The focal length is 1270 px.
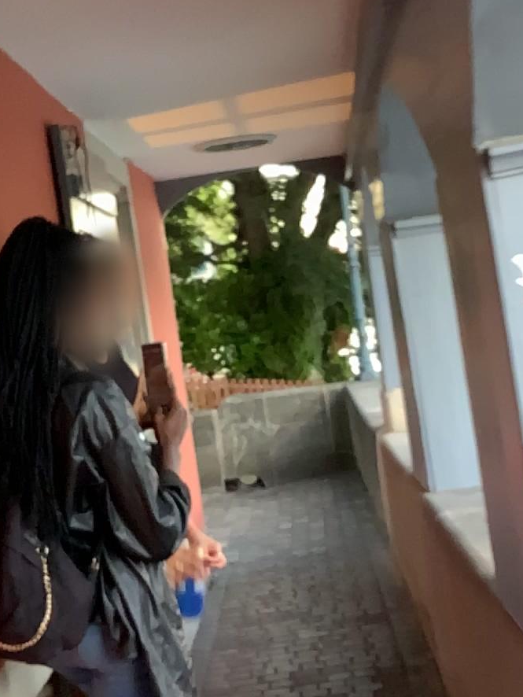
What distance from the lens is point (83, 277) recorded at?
2.45m

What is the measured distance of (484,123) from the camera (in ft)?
7.43

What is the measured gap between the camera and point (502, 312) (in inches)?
83.0

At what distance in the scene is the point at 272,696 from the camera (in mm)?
4607

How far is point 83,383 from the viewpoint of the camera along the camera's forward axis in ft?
7.38

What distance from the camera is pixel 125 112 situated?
463 centimetres

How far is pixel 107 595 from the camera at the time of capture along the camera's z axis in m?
2.28
